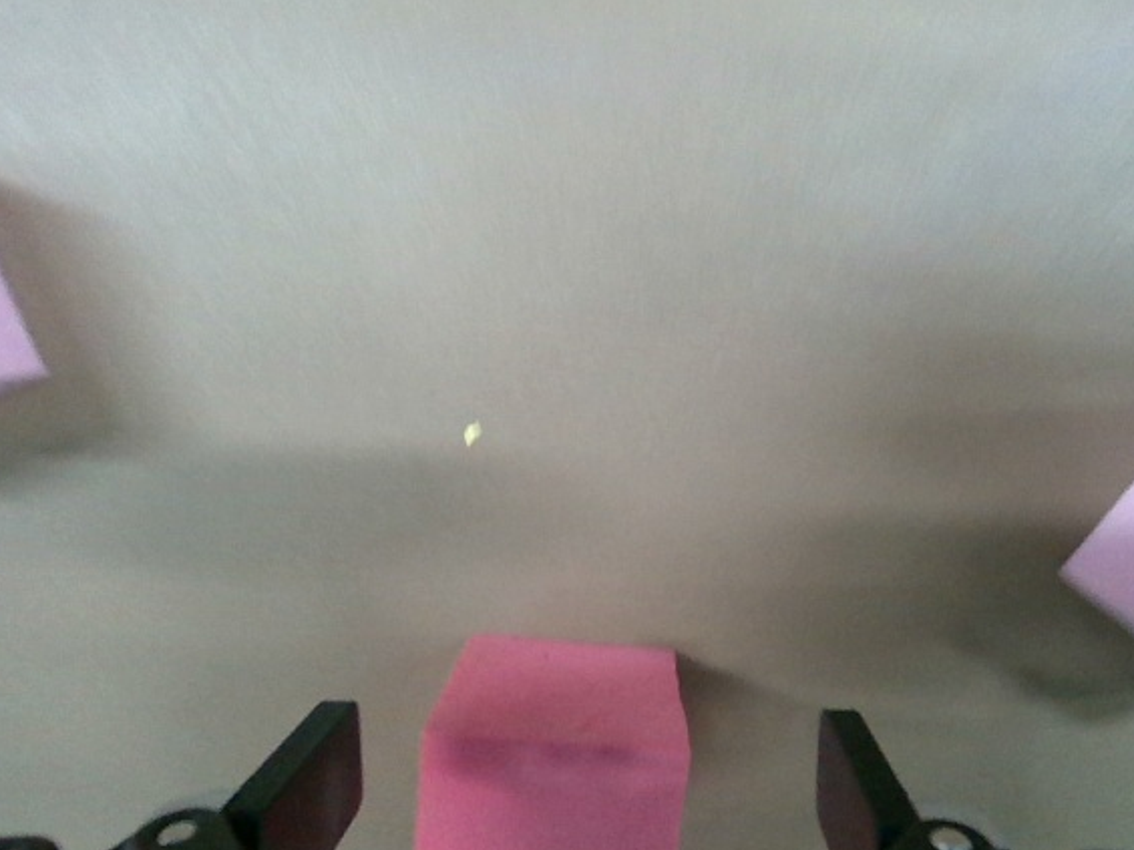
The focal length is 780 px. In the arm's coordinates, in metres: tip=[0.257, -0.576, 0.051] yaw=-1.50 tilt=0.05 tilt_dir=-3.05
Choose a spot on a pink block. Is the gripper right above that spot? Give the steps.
Pink block: pixel (555, 766)
Spot straight below the gripper: (594, 719)
Gap right in the picture ≈ -0.008 m
Gap up in the picture ≈ -0.005 m
Picture right, in the arm's axes = (cos(yaw), sin(yaw)) = (cos(-1.50), sin(-1.50)) = (0.071, -0.997)
Picture up, in the arm's axes = (-sin(yaw), cos(yaw)) = (0.997, 0.071)
Move = gap right × picture right + gap up × picture up = -0.008 × (0.071, -0.997) + (-0.005) × (0.997, 0.071) = (-0.006, 0.008) m
Target = tip + move = (0.257, -0.576) + (-0.006, 0.008) = (0.251, -0.568) m
Distance to move = √((-0.006)² + 0.008²) = 0.010 m
Lined up (within 0.02 m)? 0.010 < 0.02, so yes
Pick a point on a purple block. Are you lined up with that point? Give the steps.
Purple block: pixel (15, 360)
Spot straight below the gripper: (594, 719)
Gap right in the picture ≈ -0.161 m
Gap up in the picture ≈ 0.085 m
Picture right, in the arm's axes = (cos(yaw), sin(yaw)) = (cos(-1.50), sin(-1.50)) = (0.071, -0.997)
Picture up, in the arm's axes = (-sin(yaw), cos(yaw)) = (0.997, 0.071)
Move = gap right × picture right + gap up × picture up = -0.161 × (0.071, -0.997) + 0.085 × (0.997, 0.071) = (0.073, 0.167) m
Target = tip + move = (0.257, -0.576) + (0.073, 0.167) = (0.330, -0.409) m
Distance to move = √(0.073² + 0.167²) = 0.182 m
Lined up (within 0.02 m)? 0.182 ≥ 0.02, so no
